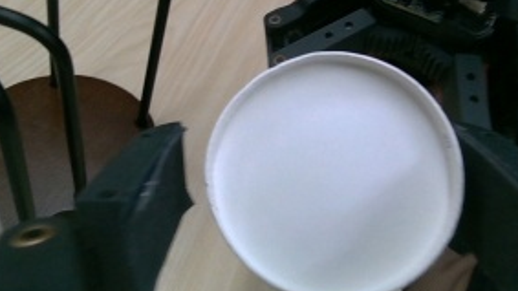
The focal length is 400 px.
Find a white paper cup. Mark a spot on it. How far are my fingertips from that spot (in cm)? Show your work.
Where the fingertips would meet: pixel (308, 149), depth: about 11.4 cm
White paper cup: pixel (335, 171), depth: about 8.4 cm
Ahead = object depth - fingertip depth = 8.4 - 11.4 = -3.0 cm
Right of the fingertips: about 0.3 cm
Down from the fingertips: about 0.3 cm
Straight-line distance = sqrt(ahead^2 + right^2 + down^2) = sqrt((-3.0)^2 + 0.3^2 + 0.3^2) = 3.0 cm
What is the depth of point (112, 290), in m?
0.07
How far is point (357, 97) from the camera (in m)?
0.09
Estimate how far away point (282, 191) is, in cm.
8.4
